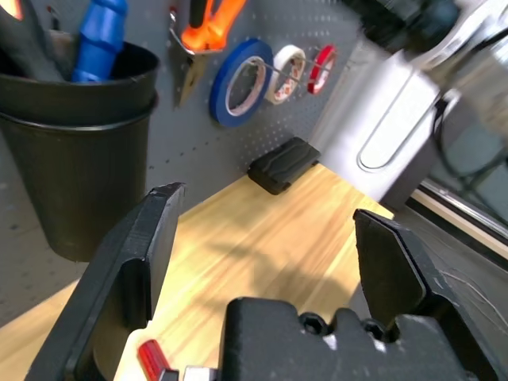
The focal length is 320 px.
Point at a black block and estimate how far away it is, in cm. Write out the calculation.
Pixel: (282, 163)
Edges: (271, 150), (297, 179)
Apparent size = sqrt((297 - 271)^2 + (179 - 150)^2) = 39 px
True size ≈ 8.7 cm
Distance = focal length * true size / apparent size = 320 * 8.7 / 39 = 71.4 cm
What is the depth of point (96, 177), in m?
0.155
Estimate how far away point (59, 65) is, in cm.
16.7
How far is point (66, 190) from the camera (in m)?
0.155
